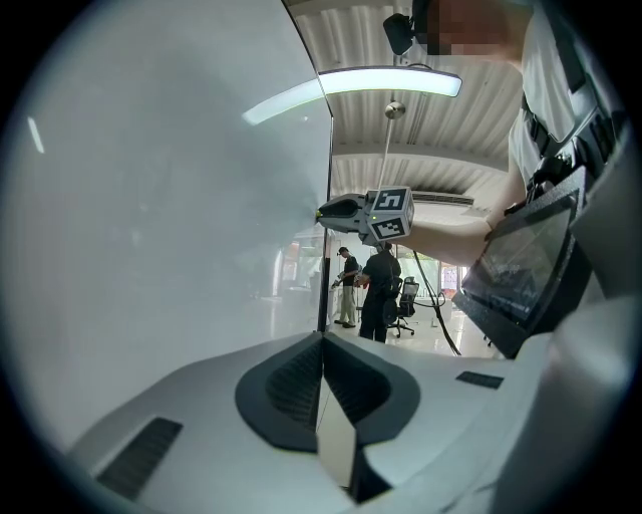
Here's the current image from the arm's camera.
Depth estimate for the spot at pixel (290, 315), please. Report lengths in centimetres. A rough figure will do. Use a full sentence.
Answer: The distance between the lens and the spot at pixel (290, 315) is 25 centimetres.
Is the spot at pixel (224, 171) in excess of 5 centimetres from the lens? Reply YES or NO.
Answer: YES
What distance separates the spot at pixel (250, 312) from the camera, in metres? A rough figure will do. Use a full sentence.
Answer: In this image, the depth of the spot at pixel (250, 312) is roughly 0.16 metres.
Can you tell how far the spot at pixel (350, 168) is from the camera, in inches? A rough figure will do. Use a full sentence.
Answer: The camera sees the spot at pixel (350, 168) at a depth of 100 inches.
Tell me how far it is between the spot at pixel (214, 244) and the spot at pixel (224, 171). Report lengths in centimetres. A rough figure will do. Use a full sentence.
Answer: Taking depth into account, the spot at pixel (214, 244) and the spot at pixel (224, 171) are 7 centimetres apart.
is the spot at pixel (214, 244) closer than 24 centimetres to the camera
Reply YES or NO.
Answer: YES
